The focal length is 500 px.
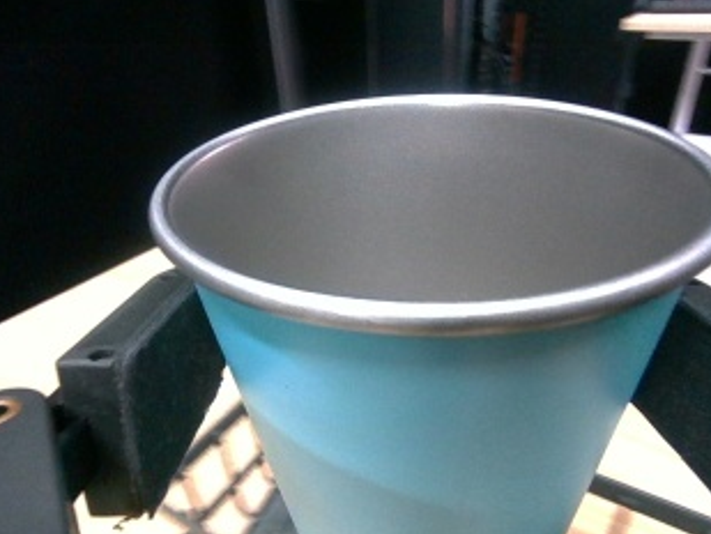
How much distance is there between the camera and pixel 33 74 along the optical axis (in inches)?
27.72

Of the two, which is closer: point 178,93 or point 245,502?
point 245,502

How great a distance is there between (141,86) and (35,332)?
542mm

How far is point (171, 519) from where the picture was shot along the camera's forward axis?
0.282 meters

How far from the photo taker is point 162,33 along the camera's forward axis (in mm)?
861

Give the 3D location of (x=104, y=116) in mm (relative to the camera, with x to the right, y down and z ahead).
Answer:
(-399, -241, 803)

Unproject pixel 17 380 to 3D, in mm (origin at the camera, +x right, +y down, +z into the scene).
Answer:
(-268, 90, 400)

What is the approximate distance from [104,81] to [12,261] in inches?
12.09

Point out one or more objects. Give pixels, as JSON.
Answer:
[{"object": "cup", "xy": [433, 371]}]

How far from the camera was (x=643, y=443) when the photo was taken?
30.8 centimetres

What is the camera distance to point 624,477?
288 millimetres

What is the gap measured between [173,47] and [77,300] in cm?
57.5

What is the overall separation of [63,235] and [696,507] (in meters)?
0.848

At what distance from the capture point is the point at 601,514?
268 millimetres

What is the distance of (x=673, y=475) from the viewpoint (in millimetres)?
288

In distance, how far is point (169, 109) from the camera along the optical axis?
0.901m
